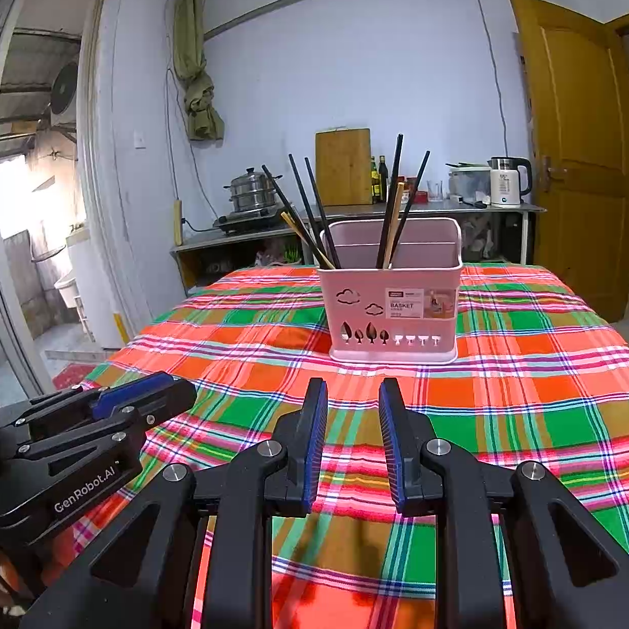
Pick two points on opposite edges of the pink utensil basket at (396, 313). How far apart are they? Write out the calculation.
True span: about 14.0 cm
Opposite edges: (322, 291), (458, 291)
Span in pixels = 458 - 322 = 136 px
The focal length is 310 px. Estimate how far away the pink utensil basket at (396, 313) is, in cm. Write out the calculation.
Distance from the camera = focal length * true span / span in pixels = 310 * 14.0 / 136 = 31.9 cm
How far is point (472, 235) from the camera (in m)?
1.578
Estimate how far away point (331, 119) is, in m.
1.565
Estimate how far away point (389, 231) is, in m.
0.286
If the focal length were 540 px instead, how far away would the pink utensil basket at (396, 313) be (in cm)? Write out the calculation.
Distance from the camera = focal length * true span / span in pixels = 540 * 14.0 / 136 = 55.6 cm
